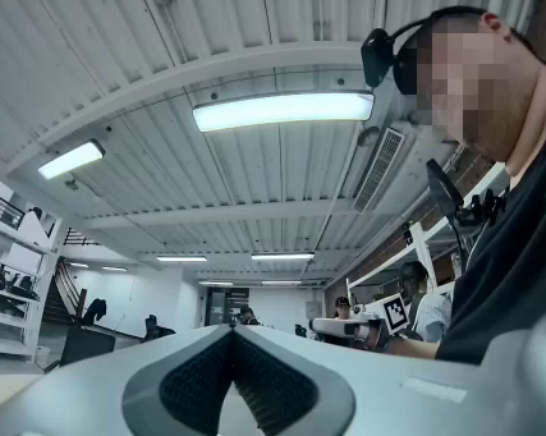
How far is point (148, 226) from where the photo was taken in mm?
3314

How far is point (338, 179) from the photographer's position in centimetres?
239.7

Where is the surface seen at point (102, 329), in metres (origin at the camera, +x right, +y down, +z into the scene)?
(-4.756, 3.262, 3.640)

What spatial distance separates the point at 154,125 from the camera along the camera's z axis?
1519 mm

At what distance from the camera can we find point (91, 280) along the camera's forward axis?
4.114m

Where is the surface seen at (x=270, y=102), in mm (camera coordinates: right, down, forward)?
(7, -731, 1143)

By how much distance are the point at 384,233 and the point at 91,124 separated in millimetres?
4137

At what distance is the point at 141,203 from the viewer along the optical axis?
262.0 cm

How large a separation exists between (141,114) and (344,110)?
5.510 ft

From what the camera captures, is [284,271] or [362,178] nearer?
[362,178]

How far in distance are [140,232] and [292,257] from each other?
126.14 inches

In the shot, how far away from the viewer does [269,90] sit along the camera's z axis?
1392 millimetres

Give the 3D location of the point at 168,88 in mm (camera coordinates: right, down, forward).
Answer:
(-694, -943, 1094)

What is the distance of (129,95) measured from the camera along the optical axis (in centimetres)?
105.3

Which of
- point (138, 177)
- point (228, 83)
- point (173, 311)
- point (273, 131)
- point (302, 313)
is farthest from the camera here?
point (302, 313)

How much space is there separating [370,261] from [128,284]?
608.7 centimetres

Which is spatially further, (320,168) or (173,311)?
(173,311)

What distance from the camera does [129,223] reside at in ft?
9.238

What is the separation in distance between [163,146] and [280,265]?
408.5 cm

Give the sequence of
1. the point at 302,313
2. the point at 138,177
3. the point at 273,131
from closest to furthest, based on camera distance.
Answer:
the point at 273,131 < the point at 138,177 < the point at 302,313

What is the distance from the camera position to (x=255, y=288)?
5326mm

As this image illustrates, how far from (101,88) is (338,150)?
231.4cm

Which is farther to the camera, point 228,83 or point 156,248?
point 156,248
